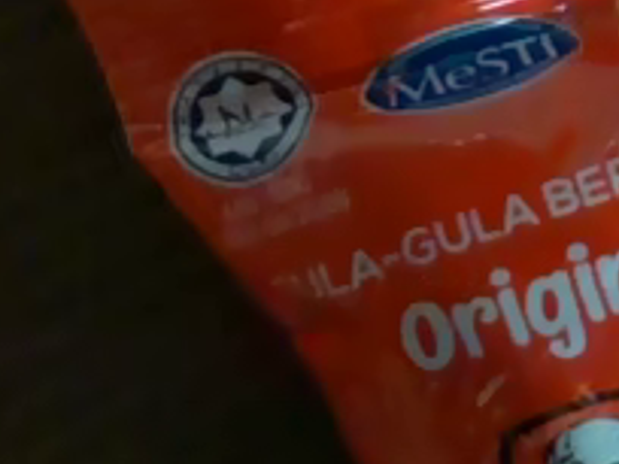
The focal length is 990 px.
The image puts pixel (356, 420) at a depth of 3.1 in.
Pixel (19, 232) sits 3.1 in from the camera.
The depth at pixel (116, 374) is 3.2 in.
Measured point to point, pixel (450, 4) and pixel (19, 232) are 1.4 in apart.
